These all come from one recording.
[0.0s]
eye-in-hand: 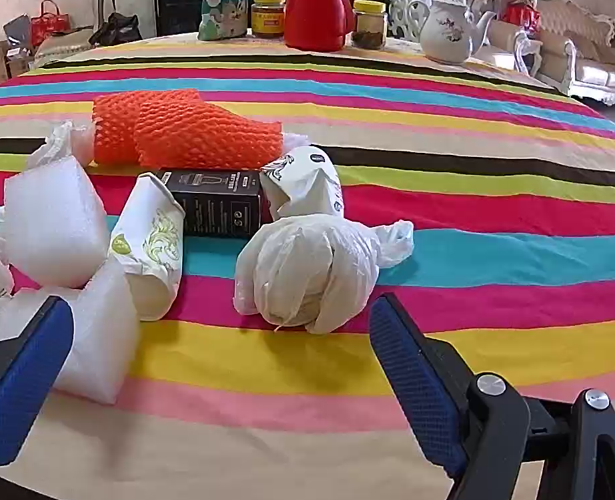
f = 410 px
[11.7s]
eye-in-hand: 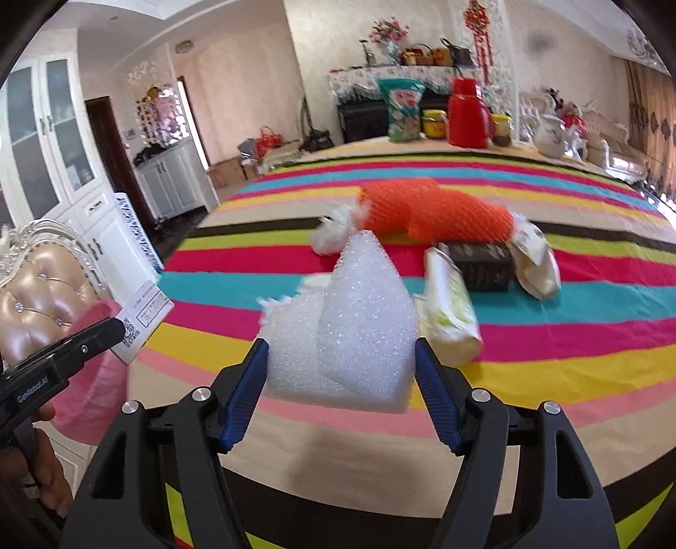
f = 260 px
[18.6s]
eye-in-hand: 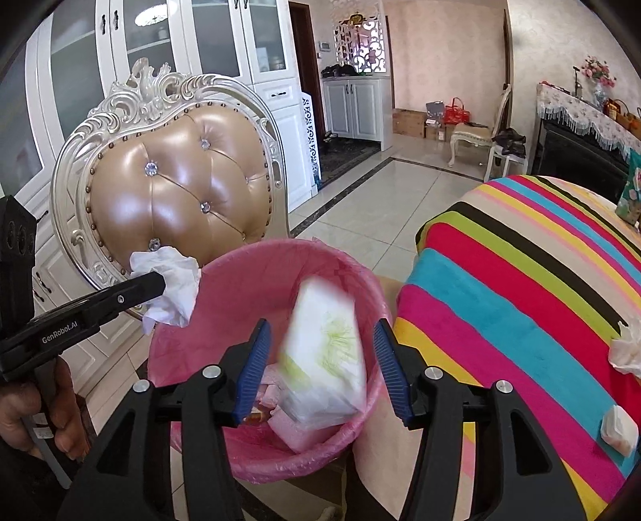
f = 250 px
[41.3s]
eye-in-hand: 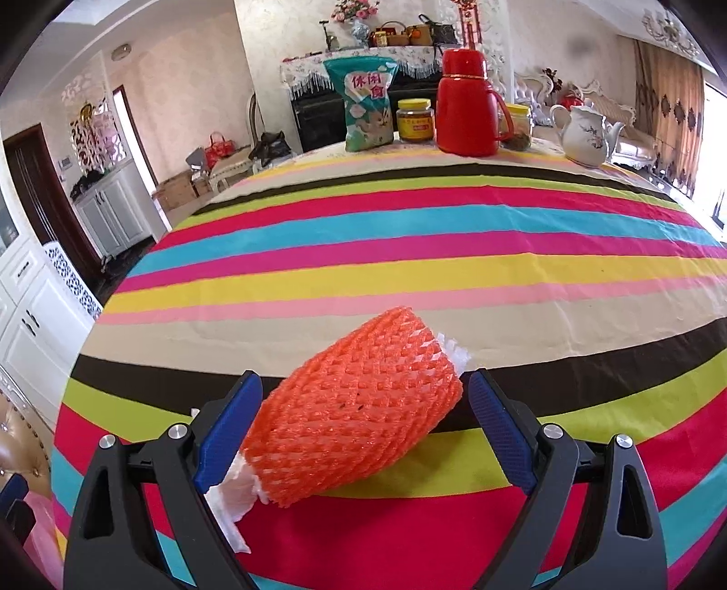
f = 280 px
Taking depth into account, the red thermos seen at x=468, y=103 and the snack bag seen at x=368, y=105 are 209 mm apart.
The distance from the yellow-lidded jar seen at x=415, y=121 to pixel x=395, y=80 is 1789 mm.
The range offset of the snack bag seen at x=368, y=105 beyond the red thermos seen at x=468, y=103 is 78 mm.
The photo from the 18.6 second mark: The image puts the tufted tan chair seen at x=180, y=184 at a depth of 366 mm.
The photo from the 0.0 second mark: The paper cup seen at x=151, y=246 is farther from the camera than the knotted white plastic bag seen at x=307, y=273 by 35 mm.
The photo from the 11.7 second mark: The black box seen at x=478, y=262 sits 224 mm from the camera.
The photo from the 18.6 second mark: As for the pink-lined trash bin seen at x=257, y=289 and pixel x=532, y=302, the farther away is the pink-lined trash bin seen at x=257, y=289.
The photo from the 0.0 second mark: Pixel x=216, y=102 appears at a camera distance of 525 mm.
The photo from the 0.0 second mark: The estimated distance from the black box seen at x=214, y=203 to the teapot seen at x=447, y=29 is 738 mm.
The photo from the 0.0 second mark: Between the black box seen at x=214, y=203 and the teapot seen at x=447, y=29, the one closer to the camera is the black box.
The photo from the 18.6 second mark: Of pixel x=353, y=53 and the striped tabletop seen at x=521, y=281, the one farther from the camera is pixel x=353, y=53.
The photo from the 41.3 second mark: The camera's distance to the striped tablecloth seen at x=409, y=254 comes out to 283 mm.
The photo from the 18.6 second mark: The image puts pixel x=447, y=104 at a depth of 2829 mm.
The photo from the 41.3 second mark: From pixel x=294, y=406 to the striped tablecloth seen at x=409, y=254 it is 208 mm.
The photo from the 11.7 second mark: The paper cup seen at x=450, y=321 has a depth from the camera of 173 mm.
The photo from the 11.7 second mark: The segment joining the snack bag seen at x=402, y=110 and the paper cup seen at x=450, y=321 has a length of 798 mm.
